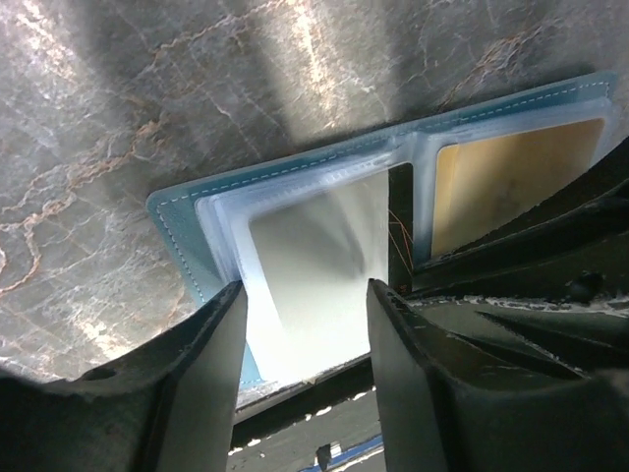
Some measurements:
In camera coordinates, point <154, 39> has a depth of 10 cm.
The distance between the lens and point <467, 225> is 16 cm.
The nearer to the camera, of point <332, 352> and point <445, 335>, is point <445, 335>.
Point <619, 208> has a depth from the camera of 11 cm.
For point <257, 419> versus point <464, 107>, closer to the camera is point <464, 107>.
